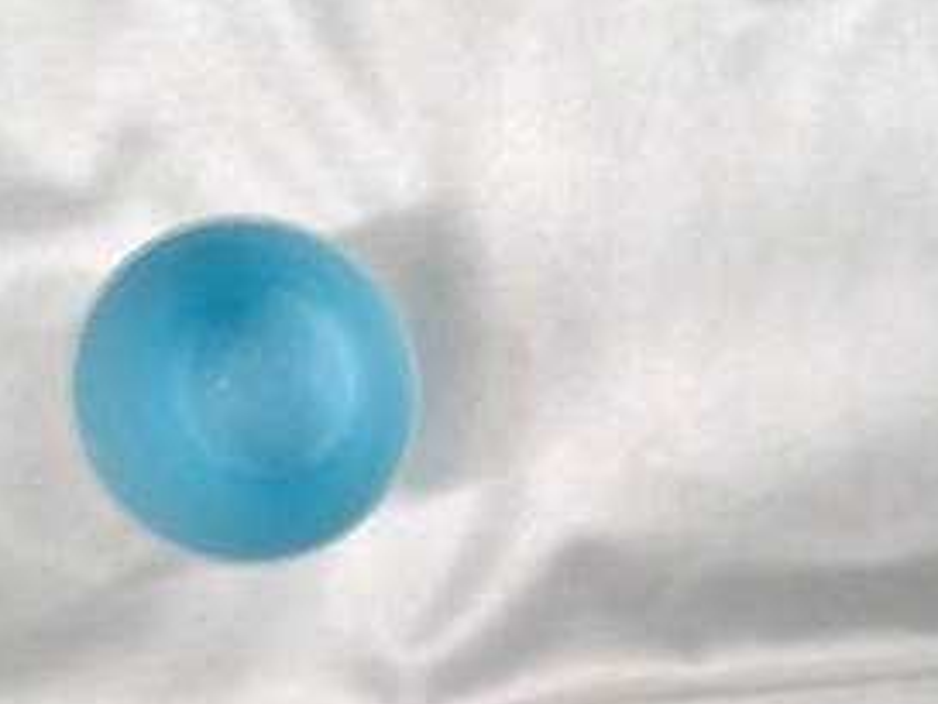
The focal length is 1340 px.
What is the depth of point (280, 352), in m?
0.30
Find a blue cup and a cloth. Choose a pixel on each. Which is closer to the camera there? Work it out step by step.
Blue cup: pixel (245, 369), depth ≈ 29.8 cm
Cloth: pixel (895, 145), depth ≈ 36.4 cm
Depths: 29.8 < 36.4
Closer to the camera: blue cup
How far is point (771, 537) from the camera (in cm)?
37.7
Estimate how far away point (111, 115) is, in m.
0.36
